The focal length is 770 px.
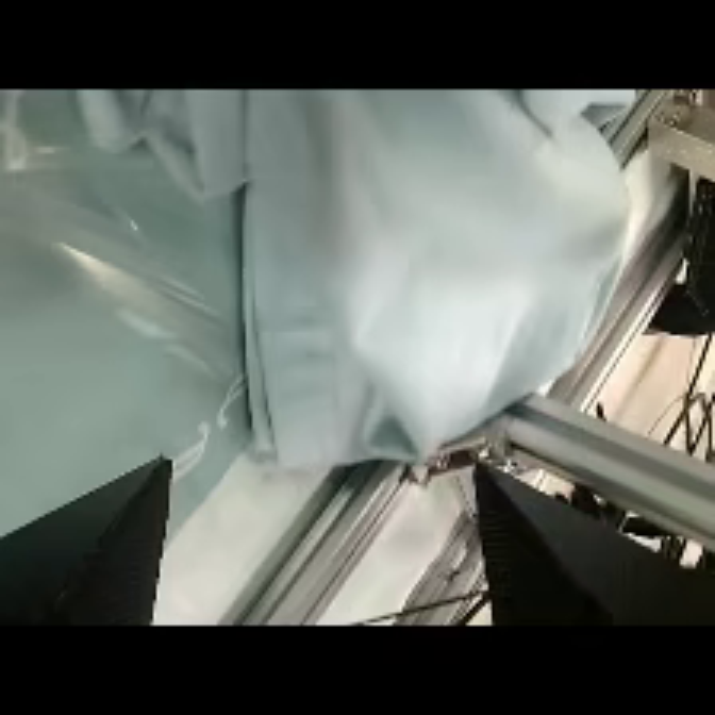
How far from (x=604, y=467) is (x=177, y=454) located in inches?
5.60

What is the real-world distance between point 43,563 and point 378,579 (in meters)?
0.266

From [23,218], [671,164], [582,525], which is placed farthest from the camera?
[671,164]

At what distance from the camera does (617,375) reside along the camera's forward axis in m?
0.485

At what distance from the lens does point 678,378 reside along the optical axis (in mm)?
603

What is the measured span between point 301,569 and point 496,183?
0.153 m

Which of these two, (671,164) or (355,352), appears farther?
(671,164)

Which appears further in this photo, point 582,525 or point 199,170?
point 199,170

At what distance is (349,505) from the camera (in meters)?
0.288

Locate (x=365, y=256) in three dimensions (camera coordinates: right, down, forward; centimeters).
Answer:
(0.9, -3.2, 21.7)

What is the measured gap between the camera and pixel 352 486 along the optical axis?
0.942 feet

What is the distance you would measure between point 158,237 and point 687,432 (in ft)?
1.928

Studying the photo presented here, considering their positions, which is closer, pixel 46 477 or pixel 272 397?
pixel 46 477

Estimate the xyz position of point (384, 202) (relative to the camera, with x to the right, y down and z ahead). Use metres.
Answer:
(0.014, -0.046, 0.213)

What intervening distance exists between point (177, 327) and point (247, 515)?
79 millimetres

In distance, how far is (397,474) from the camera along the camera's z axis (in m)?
0.292

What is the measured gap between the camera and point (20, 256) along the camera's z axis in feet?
0.537

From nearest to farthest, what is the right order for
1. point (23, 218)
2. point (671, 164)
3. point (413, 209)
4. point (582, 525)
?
point (582, 525), point (23, 218), point (413, 209), point (671, 164)

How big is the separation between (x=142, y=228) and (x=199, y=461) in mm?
74

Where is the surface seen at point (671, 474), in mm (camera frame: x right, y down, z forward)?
(110, 34, 248)

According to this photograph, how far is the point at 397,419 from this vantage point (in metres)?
0.252

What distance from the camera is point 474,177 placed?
22.0cm

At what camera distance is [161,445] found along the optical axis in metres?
0.212
